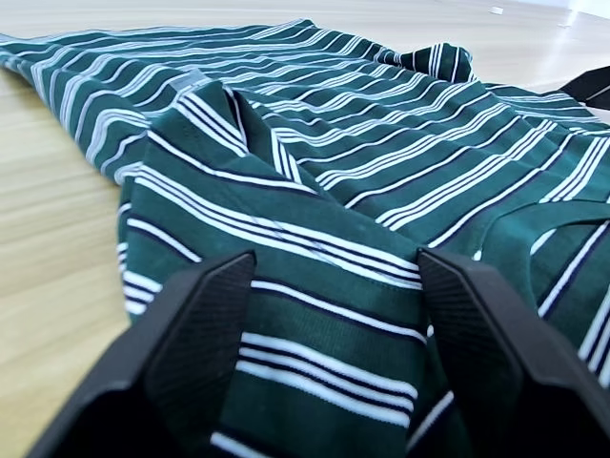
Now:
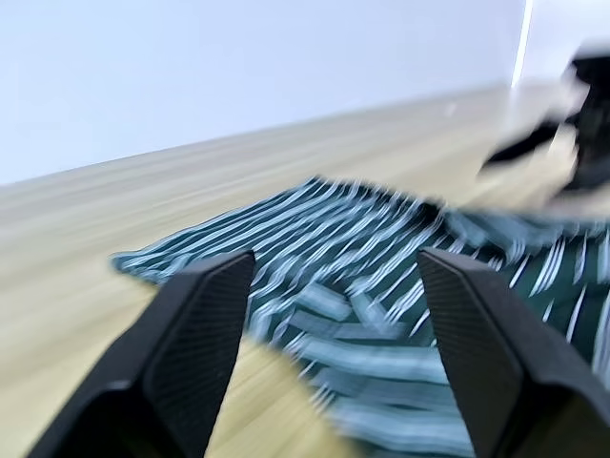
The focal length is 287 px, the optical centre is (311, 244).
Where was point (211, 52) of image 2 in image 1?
out of view
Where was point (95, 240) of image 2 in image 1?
out of view
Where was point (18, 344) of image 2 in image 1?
out of view
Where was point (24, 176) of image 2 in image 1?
out of view
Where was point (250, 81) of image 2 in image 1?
out of view
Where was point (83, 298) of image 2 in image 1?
out of view
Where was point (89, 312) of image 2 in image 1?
out of view
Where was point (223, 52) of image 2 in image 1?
out of view
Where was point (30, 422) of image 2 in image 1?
out of view
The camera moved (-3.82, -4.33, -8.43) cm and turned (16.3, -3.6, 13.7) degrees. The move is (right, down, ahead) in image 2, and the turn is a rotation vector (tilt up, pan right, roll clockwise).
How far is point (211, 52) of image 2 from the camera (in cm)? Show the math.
In image 1: out of view, so can't triangulate
Depth by eye ≈ 58.5 cm
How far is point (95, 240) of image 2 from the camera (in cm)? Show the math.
In image 1: out of view, so can't triangulate
Depth by eye ≈ 32.9 cm
